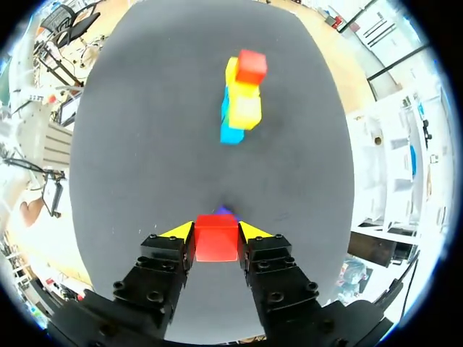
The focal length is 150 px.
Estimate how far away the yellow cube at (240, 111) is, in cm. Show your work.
Actual size ≈ 3.6 cm
Endpoints: (228, 111), (260, 113)
Size in the image = √((260 − 228)² + (113 − 111)²) = 32 px
Depth = focal length × actual size ÷ size in the image = 150 × 3.6 ÷ 32 = 16.9 cm
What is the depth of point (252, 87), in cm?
16.4
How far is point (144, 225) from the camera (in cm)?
21.6
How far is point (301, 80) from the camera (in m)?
0.284
